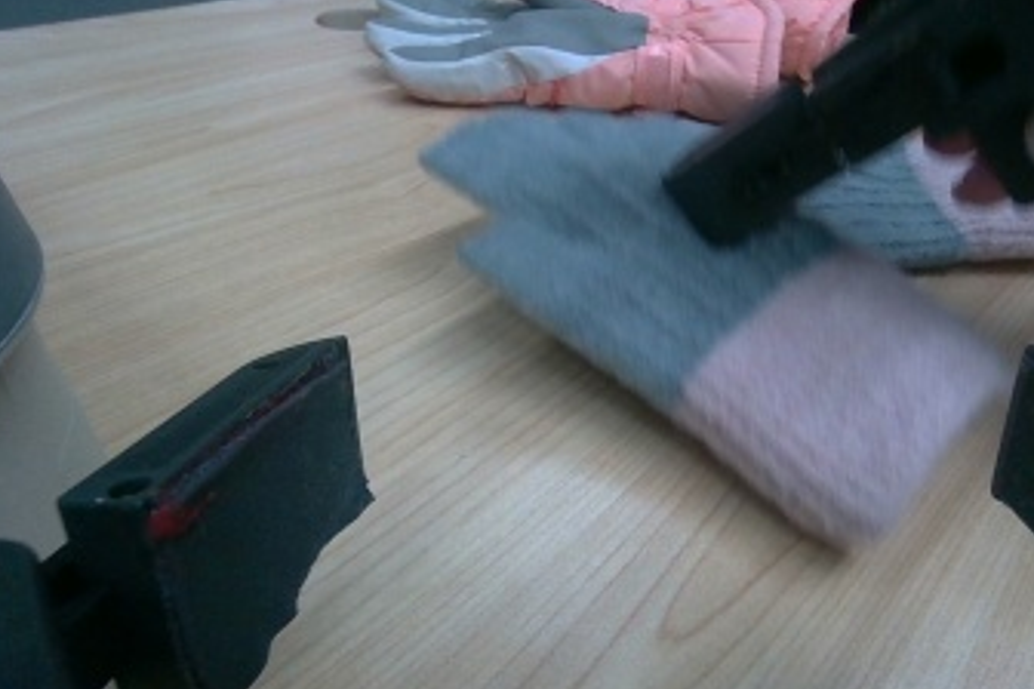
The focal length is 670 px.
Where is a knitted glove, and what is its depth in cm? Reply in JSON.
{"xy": [777, 336], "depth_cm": 16.0}
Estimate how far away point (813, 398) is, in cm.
15.2
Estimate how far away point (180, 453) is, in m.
0.063
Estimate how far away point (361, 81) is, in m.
0.340
